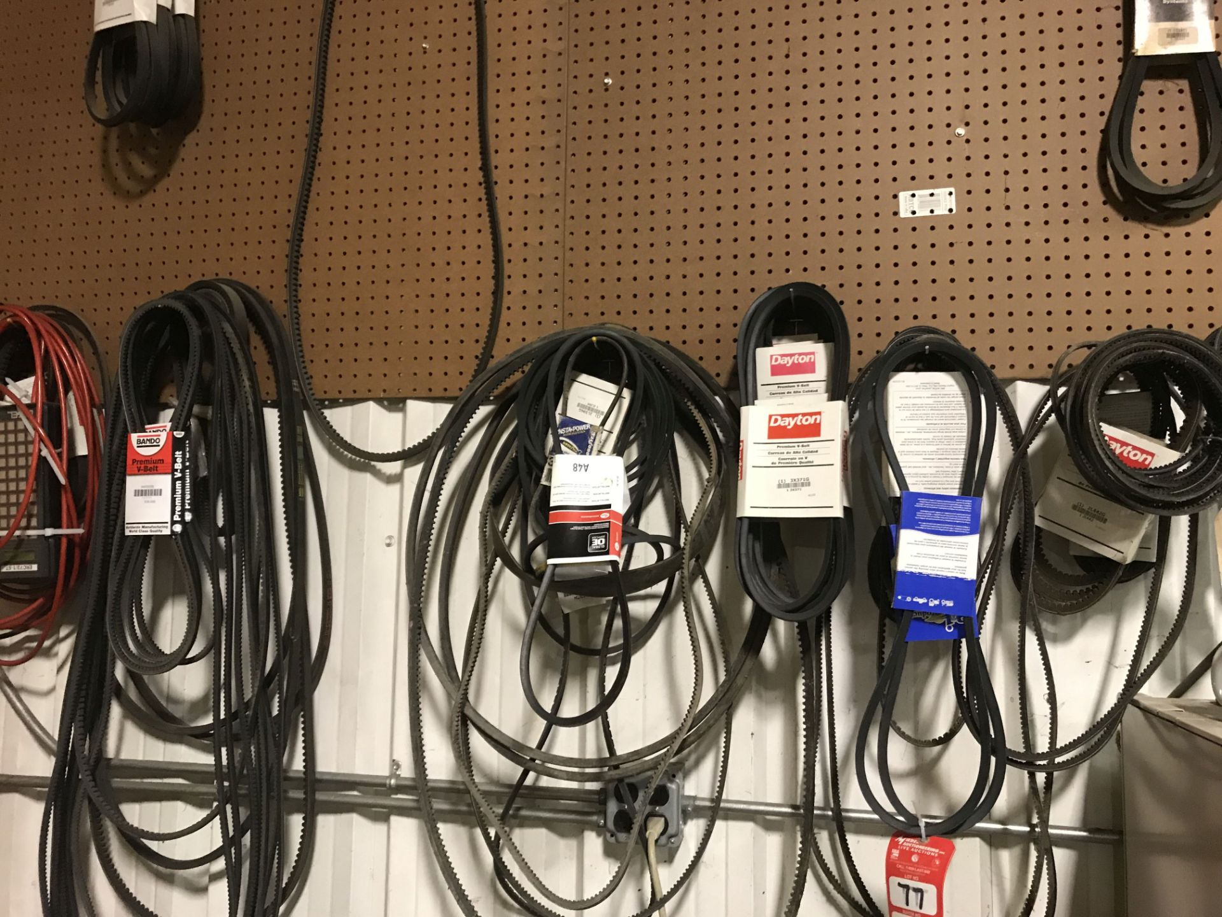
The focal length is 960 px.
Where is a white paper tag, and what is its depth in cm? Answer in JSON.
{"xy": [1095, 509], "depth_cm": 118.0}
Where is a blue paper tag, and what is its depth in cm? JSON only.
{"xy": [937, 563], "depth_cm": 113.8}
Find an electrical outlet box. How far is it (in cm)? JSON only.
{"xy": [654, 806], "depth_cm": 128.9}
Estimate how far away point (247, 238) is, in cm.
150.8
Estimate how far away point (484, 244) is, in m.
1.433
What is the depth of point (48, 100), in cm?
160.1
